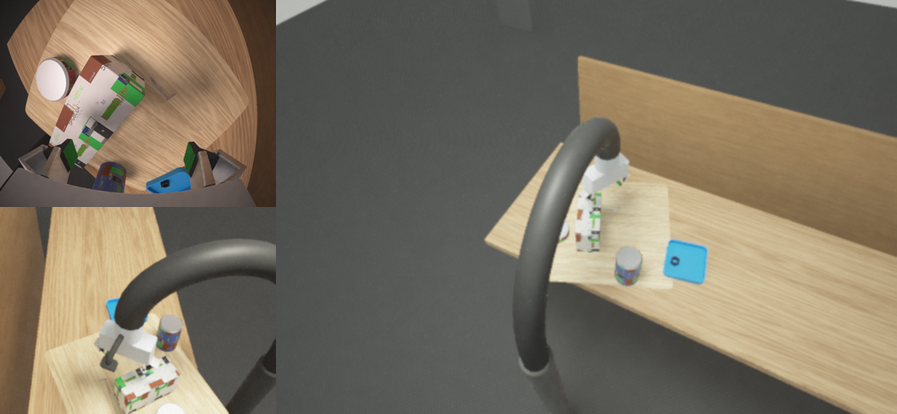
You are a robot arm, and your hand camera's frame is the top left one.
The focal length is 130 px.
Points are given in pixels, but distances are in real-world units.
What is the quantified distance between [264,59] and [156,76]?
1.424 ft

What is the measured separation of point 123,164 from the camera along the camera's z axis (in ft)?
0.997

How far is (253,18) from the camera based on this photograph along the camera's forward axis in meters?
0.233

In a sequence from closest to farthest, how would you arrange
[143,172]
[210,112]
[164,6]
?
[164,6]
[210,112]
[143,172]

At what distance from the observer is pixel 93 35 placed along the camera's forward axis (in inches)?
7.83

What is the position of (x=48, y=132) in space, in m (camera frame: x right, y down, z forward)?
(-0.240, 0.078, 0.283)

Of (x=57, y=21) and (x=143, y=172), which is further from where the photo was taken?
(x=143, y=172)

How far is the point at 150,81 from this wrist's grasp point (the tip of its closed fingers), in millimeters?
150

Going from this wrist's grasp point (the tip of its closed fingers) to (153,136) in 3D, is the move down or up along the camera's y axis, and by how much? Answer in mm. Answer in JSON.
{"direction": "down", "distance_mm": 30}

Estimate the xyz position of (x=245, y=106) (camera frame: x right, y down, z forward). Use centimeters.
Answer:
(25.5, 0.7, 23.4)

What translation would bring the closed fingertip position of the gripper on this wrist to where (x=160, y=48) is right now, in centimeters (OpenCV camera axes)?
(4.6, -13.5, 10.2)

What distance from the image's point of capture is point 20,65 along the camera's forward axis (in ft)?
0.719

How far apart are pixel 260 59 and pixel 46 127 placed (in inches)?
28.71

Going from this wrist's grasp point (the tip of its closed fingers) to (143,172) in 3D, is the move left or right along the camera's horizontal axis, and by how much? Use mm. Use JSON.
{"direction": "right", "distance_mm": 24}

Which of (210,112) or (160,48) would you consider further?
(210,112)

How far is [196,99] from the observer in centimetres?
23.5

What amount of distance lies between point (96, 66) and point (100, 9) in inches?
5.61

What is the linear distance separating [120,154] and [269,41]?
563mm

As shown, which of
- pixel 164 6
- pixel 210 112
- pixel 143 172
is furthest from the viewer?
pixel 143 172

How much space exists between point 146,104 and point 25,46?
317 mm

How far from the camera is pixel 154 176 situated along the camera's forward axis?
319mm

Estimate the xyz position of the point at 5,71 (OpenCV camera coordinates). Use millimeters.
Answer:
(-1915, -470, 1116)

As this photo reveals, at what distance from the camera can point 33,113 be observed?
10.42 inches

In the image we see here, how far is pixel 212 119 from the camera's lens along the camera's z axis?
249 millimetres

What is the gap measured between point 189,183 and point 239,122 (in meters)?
0.234

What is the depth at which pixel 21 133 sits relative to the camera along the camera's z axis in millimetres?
1495
